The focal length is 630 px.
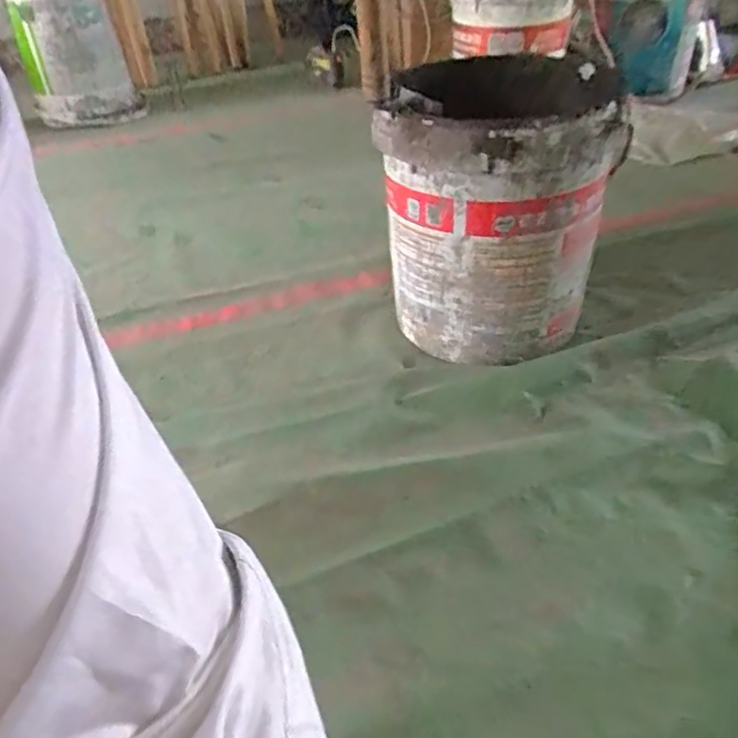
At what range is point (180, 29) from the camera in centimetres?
237.9

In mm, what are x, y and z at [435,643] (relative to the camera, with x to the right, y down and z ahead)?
(61, 251, 575)

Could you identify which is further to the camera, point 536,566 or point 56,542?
point 536,566

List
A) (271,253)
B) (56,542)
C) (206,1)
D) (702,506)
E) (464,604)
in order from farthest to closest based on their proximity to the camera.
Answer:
(206,1), (271,253), (702,506), (464,604), (56,542)

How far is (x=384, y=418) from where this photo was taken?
80.1cm

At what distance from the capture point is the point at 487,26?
1516 millimetres

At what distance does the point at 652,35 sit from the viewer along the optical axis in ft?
6.863

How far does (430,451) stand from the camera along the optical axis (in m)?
0.757

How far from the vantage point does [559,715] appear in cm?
51.6

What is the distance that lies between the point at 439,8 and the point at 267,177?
685 mm

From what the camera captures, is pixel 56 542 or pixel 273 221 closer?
pixel 56 542

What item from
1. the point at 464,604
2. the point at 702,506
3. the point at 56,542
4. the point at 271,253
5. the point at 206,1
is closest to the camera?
the point at 56,542

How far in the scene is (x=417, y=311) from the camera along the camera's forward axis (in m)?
0.896

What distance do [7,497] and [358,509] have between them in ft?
1.849

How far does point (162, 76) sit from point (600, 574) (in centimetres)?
223.1

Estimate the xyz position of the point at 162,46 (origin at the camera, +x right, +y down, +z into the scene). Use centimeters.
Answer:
(-78.6, -122.9, 239.2)

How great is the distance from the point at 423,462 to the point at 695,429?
33.1 centimetres

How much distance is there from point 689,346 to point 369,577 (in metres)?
0.577

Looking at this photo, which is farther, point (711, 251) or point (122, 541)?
point (711, 251)

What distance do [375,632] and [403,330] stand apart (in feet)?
1.569

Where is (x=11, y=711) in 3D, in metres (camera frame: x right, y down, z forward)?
(-0.089, 0.086, 0.157)

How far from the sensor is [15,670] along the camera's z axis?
0.155m

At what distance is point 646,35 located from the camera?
6.988 feet
